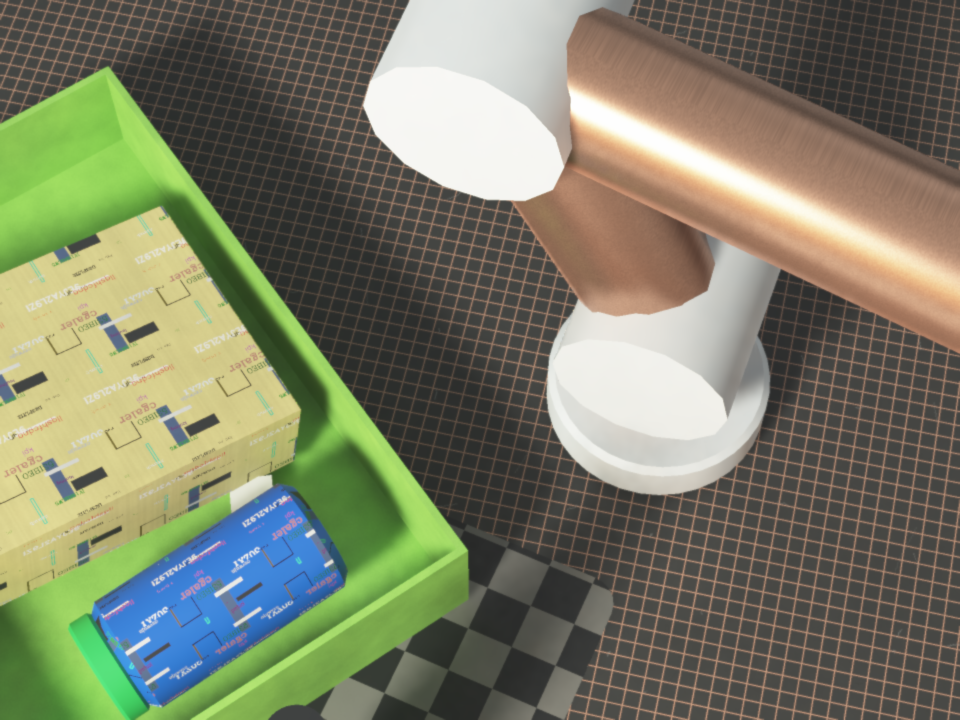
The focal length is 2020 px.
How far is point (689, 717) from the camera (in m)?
1.16
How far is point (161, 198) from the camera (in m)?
1.31
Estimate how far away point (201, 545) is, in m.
1.13
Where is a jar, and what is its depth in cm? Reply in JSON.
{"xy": [209, 601], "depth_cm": 110.8}
